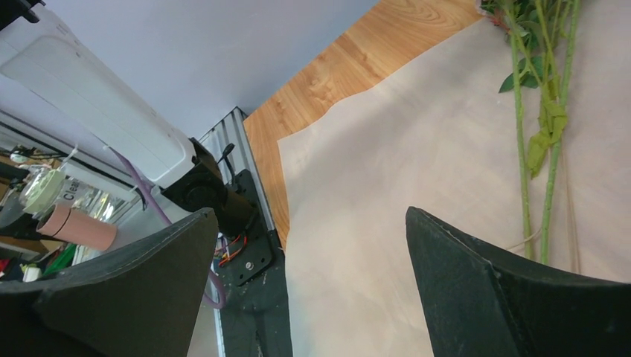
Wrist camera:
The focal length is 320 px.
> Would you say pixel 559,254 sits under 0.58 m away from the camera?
Yep
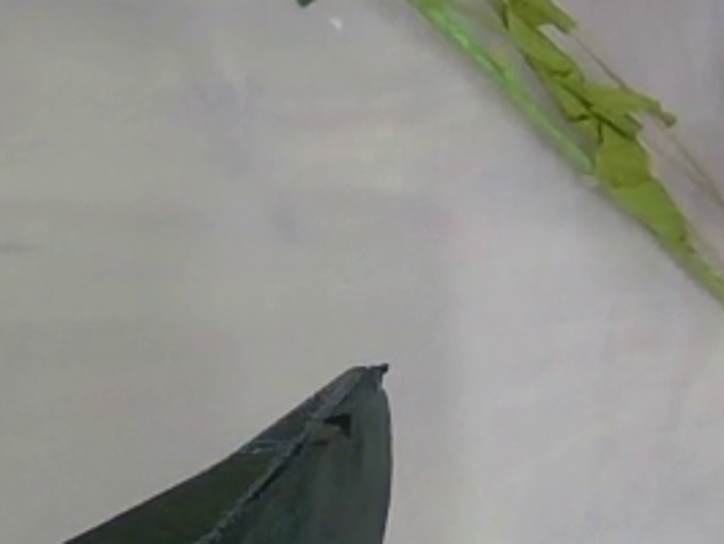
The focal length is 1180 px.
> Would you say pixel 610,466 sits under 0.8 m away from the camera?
Yep
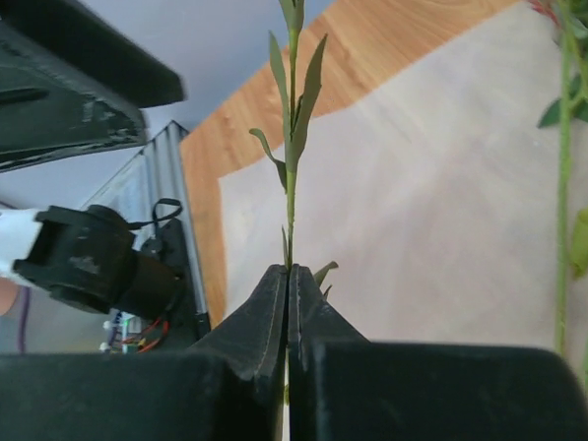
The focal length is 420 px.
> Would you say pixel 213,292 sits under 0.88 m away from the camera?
Yep
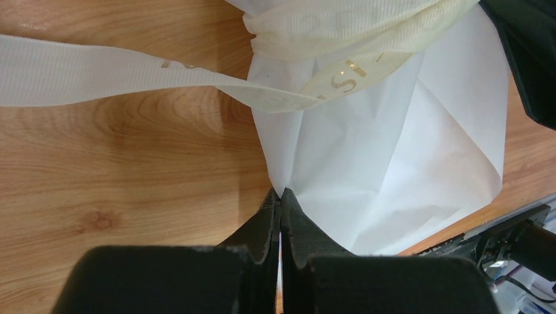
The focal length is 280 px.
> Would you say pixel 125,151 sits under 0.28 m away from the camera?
Yep
